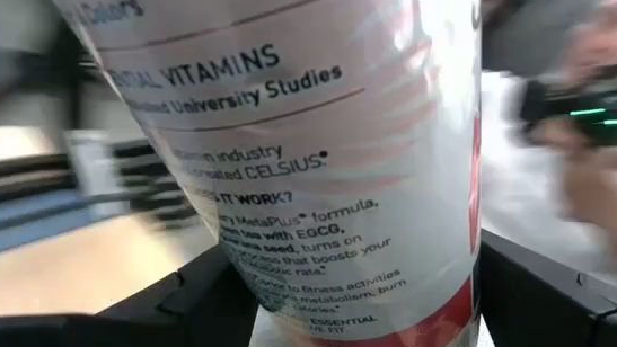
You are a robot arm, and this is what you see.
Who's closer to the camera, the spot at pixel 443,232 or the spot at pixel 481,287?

The spot at pixel 443,232.

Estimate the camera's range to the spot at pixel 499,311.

8 cm.

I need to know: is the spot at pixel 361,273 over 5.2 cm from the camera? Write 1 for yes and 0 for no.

1

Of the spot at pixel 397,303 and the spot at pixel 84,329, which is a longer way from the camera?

The spot at pixel 397,303.

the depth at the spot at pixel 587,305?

6 cm.

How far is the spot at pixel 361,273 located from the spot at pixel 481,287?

4 cm.

